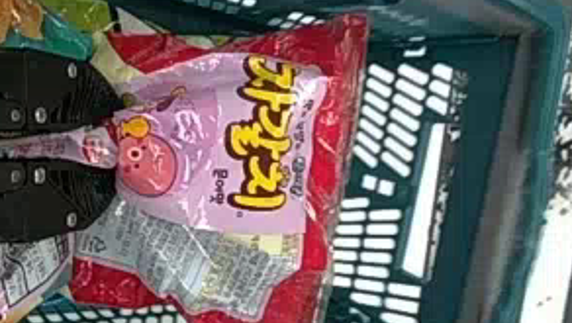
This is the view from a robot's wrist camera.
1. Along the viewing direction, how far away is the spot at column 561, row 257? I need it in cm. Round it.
It's 225 centimetres away.
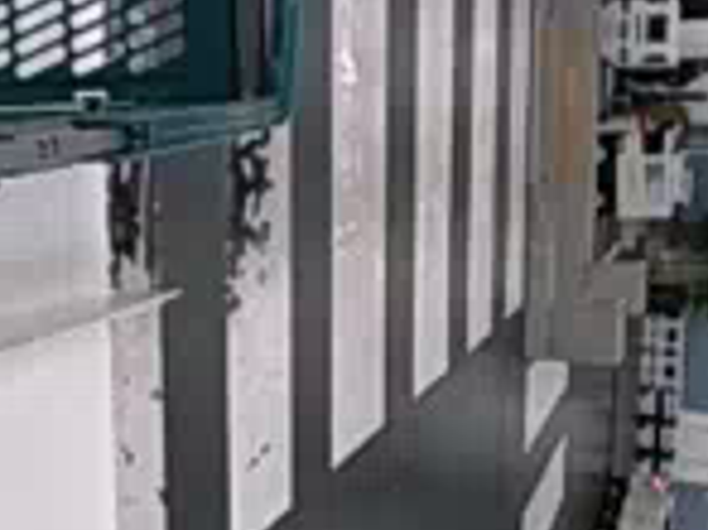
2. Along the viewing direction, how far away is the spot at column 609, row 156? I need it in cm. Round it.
It's 903 centimetres away.
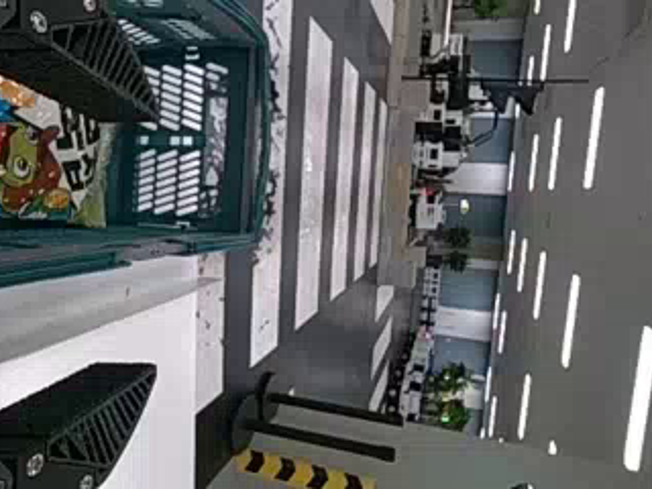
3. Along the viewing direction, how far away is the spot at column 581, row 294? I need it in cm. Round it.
It's 559 centimetres away.
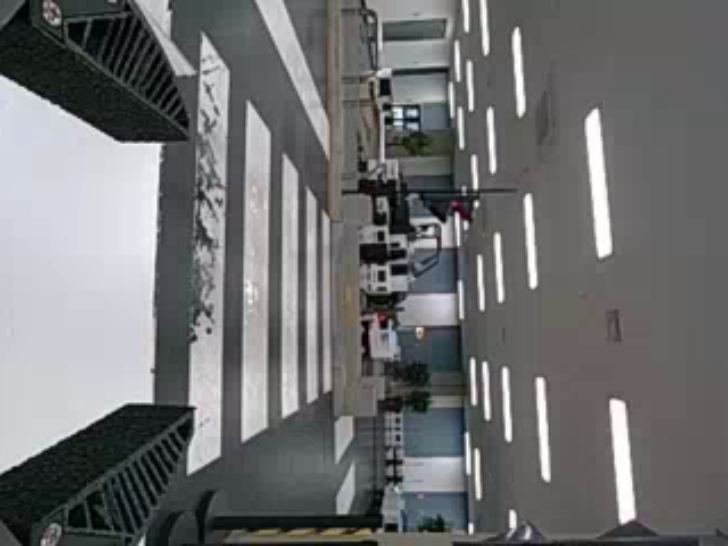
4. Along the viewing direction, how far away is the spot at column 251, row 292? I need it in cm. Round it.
It's 332 centimetres away.
